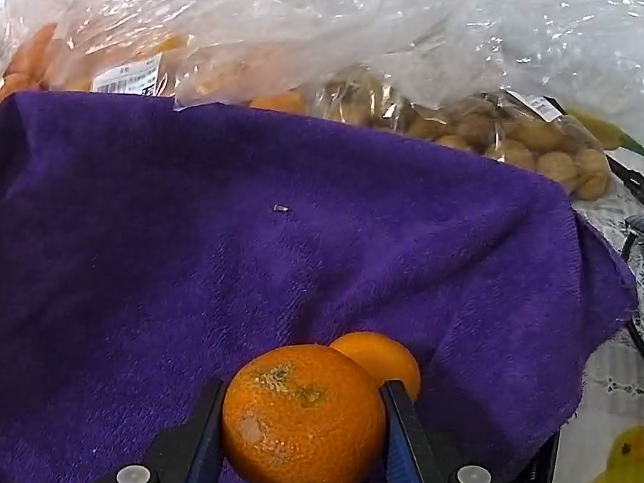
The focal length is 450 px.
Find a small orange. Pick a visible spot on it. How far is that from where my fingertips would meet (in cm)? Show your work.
Where the fingertips would meet: pixel (306, 400), depth: about 12.9 cm
Small orange: pixel (378, 355), depth: about 13.0 cm
Forward = object depth - fingertip depth = 13.0 - 12.9 = 0.1 cm
Right of the fingertips: about 2.1 cm
Down from the fingertips: about -1.3 cm
Total distance = sqrt(forward^2 + right^2 + down^2) = sqrt(0.1^2 + 2.1^2 + (-1.3)^2) = 2.5 cm
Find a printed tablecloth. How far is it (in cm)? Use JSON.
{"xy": [628, 387], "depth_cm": 14.7}
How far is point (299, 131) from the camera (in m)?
0.186
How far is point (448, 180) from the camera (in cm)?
17.0
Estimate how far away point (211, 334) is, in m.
0.167
